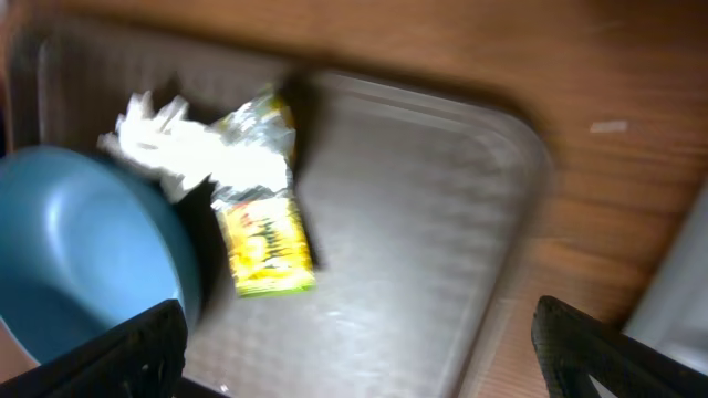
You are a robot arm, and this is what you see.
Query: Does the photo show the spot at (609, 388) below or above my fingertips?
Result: Below.
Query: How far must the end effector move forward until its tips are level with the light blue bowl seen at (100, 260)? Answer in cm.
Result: Roughly 19.7 centimetres.
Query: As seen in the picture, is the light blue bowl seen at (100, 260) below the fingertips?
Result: No.
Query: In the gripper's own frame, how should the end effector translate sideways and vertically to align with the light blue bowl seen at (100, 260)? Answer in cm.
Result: Left: 22.9 centimetres, down: 11.5 centimetres.
